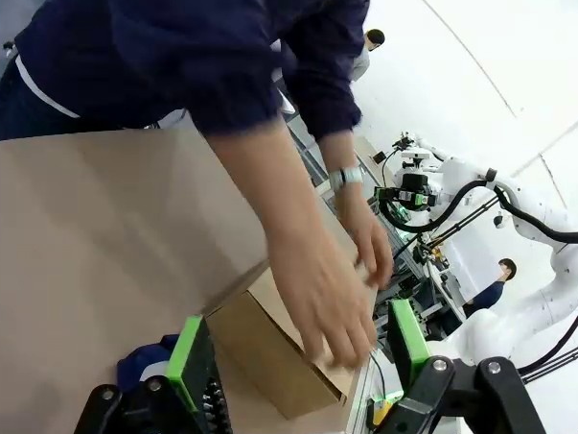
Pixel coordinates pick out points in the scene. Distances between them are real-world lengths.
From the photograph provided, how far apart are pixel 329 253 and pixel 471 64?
3.889 m

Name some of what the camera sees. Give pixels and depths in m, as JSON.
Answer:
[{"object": "box", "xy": [274, 352], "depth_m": 0.391}]

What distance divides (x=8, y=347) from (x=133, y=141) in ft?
1.219

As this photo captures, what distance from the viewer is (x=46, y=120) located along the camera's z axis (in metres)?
0.470

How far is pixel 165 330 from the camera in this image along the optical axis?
0.358 meters

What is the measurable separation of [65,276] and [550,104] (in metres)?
4.366

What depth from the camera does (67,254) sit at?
0.308m

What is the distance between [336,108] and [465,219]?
2.472 metres

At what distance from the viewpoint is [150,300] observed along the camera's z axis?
366 mm

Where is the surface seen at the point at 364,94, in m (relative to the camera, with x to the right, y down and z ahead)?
(0.855, -1.384, 3.713)

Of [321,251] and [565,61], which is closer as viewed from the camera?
[321,251]

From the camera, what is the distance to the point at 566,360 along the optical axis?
1835 millimetres

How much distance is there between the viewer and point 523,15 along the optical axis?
108.78 inches

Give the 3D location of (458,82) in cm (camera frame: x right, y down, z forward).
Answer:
(186.9, -149.0, 333.0)

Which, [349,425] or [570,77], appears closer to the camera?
[349,425]

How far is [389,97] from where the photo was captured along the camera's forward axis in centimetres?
363.8

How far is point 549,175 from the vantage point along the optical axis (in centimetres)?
325.5
